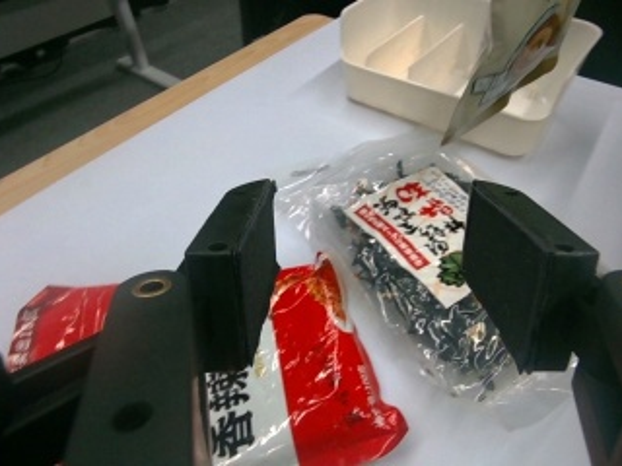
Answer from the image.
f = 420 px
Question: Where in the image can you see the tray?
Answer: (x=389, y=49)

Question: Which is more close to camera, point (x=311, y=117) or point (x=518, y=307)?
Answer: Point (x=518, y=307)

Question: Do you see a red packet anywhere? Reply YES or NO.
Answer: YES

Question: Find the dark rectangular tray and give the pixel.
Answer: Not in view

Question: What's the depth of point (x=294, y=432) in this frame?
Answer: 23.6 cm

